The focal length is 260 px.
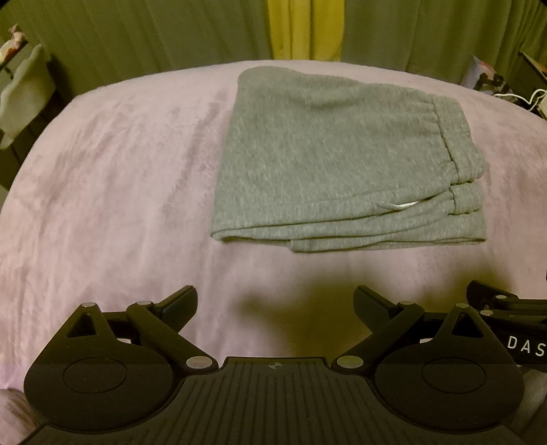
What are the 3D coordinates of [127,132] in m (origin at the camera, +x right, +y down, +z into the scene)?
(-0.278, -0.175, 0.398)

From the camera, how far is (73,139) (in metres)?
0.420

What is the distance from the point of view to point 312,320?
0.880 feet

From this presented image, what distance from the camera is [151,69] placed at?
107.1 centimetres

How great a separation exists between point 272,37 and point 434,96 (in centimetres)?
102.5

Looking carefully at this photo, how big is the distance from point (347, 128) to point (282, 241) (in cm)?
17.1

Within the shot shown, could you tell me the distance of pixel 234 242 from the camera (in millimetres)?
304

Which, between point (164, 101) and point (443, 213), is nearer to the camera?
point (443, 213)

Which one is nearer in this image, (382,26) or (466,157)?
(466,157)

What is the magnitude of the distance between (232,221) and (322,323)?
0.148m

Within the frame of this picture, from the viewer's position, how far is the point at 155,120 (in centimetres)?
40.2

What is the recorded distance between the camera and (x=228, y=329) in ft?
0.876

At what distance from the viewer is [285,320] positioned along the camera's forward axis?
0.270 m

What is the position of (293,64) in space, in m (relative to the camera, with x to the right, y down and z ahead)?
(0.040, -0.365, 0.493)

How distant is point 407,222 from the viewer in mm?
257

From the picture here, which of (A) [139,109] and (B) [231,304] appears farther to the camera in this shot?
(A) [139,109]

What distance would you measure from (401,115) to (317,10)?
38.14 inches
